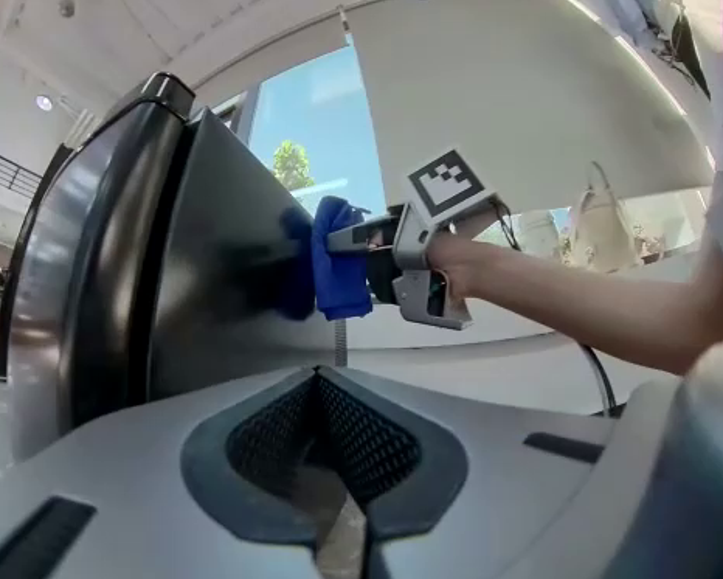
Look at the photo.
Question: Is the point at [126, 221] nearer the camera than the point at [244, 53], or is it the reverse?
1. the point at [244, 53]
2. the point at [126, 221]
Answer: 2

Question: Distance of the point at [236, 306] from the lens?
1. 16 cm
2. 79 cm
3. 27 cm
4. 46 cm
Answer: 1

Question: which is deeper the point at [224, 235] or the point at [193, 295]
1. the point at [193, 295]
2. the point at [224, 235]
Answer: 2

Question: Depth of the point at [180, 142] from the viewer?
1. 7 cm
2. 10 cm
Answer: 2

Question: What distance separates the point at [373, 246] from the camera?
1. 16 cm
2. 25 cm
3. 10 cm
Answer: 2

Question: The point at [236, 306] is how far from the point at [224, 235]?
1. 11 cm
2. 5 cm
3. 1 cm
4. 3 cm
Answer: 2

